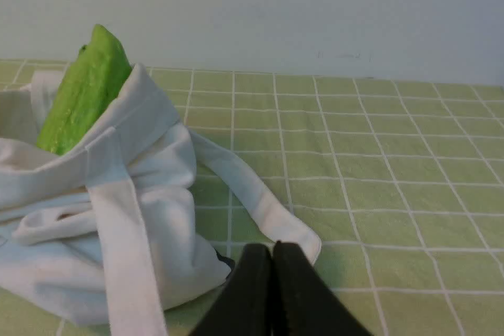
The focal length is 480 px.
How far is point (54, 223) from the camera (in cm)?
25.4
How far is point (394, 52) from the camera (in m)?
0.568
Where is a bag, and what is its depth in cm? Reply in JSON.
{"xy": [68, 226], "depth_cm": 25.5}
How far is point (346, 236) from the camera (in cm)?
36.1
